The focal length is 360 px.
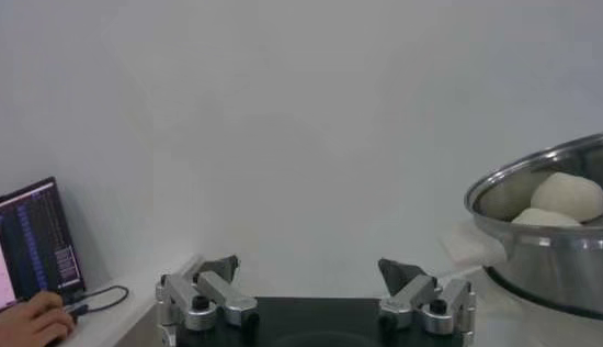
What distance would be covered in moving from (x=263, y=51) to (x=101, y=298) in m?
0.55

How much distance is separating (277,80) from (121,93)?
0.33 meters

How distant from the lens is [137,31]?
0.73 m

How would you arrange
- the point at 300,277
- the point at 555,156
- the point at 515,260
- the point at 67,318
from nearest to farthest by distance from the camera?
1. the point at 515,260
2. the point at 555,156
3. the point at 67,318
4. the point at 300,277

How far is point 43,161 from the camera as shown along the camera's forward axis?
2.569 ft

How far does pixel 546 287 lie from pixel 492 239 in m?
0.06

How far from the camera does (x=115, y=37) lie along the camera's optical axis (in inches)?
29.01

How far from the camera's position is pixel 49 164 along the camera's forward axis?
78.2cm

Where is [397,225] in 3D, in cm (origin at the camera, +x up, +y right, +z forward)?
(-10.1, 18.5, 70.2)

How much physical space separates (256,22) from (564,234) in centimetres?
61.4

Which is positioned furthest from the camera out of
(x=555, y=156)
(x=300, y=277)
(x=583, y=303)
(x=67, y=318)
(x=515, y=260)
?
(x=300, y=277)

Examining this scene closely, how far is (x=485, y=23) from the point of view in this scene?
0.65m

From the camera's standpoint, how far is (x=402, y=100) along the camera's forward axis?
678 mm

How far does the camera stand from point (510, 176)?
460 mm

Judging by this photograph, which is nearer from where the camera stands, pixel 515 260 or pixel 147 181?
pixel 515 260

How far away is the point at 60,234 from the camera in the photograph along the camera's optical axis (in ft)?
2.48

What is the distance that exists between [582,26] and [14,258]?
3.922ft

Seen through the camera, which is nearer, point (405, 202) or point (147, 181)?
point (405, 202)

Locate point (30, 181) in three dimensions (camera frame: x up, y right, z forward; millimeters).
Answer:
(-18, -610, 792)

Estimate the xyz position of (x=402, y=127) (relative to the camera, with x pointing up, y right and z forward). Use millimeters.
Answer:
(85, 189, 683)

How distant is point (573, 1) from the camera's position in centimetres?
62.6

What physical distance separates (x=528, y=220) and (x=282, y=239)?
467mm

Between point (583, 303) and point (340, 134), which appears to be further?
point (340, 134)
